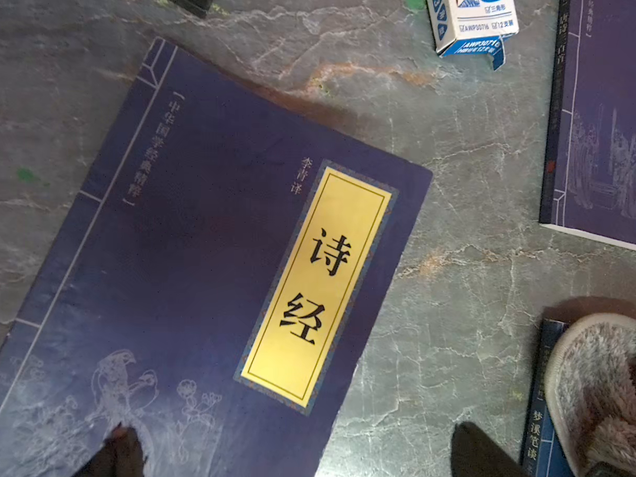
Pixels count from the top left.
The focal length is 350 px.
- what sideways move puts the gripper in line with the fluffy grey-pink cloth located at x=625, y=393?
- right 20.2 centimetres
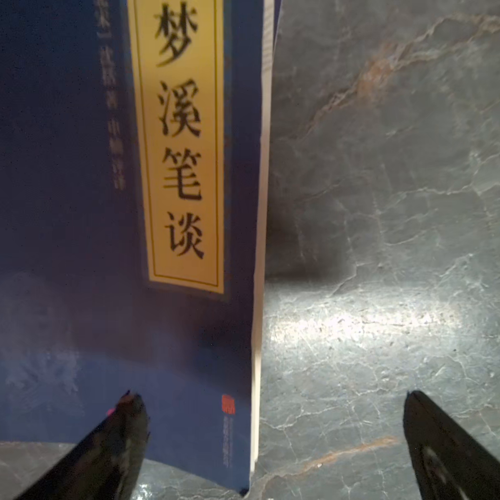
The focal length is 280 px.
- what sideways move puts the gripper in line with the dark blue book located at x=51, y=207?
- left 8.4 centimetres
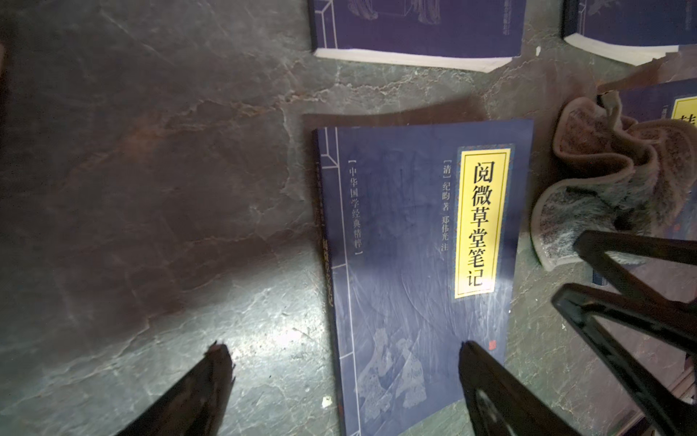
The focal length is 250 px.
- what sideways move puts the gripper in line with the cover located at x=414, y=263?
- right 4.5 centimetres
